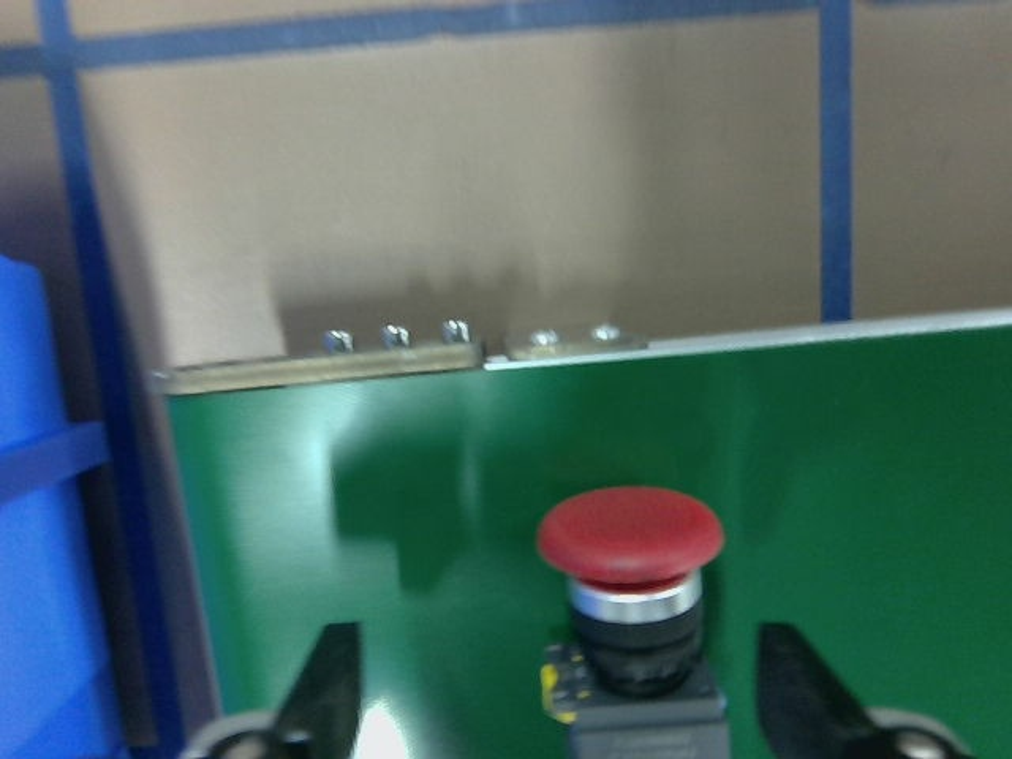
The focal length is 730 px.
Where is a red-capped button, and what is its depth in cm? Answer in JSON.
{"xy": [609, 536], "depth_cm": 18.1}
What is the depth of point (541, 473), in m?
0.189
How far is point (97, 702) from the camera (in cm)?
24.6
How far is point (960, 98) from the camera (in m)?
0.239
